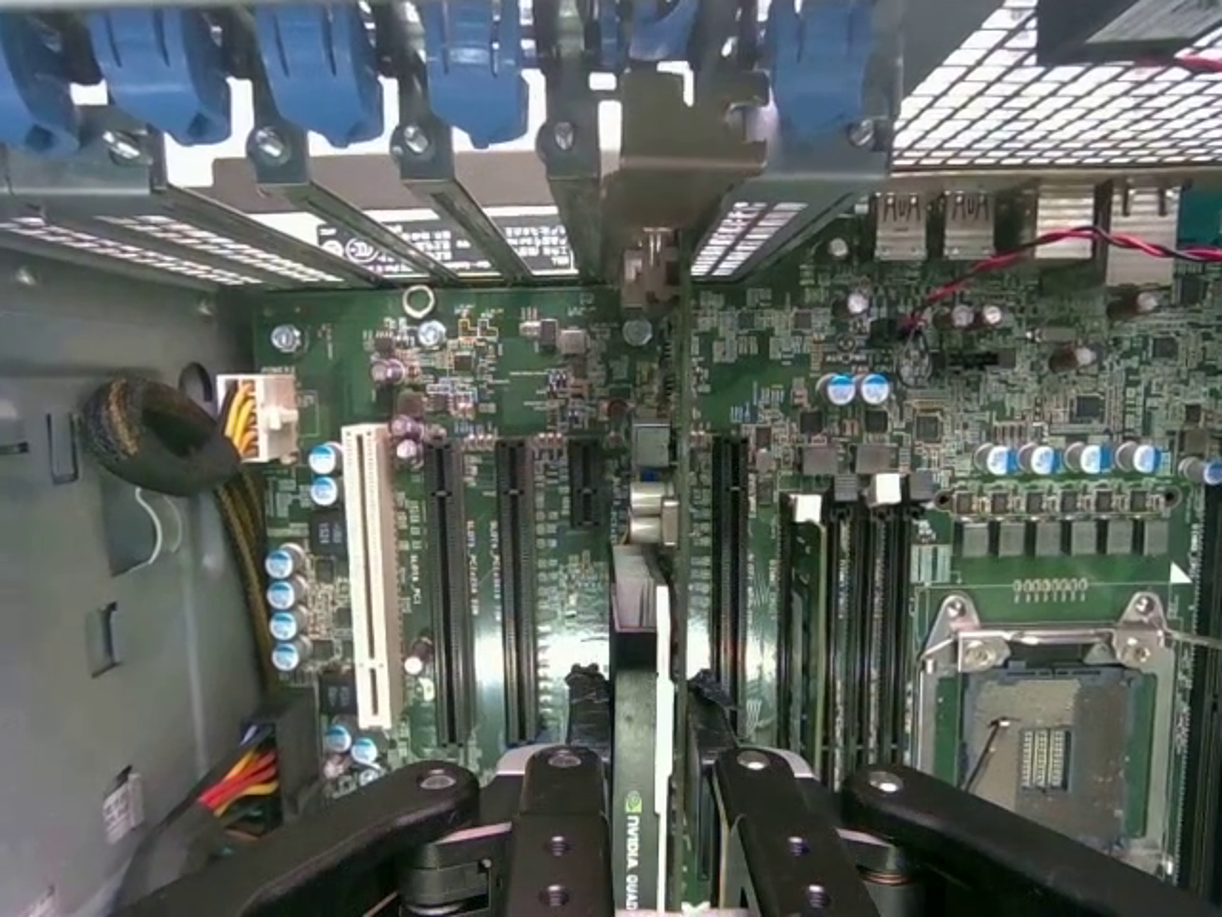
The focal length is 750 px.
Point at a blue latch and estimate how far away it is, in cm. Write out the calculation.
Pixel: (480, 65)
Edge pixels: (428, 76), (520, 68)
Apparent size = √((520 - 428)² + (76 - 68)²) = 92 px
True size ≈ 1.1 cm
Distance = focal length × true size / apparent size = 750 × 1.1 / 92 = 9.0 cm
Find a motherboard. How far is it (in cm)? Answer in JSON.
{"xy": [499, 383], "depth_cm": 21.5}
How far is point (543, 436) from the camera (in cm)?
21.7
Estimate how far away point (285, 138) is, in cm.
10.2
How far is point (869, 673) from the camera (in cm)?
22.2
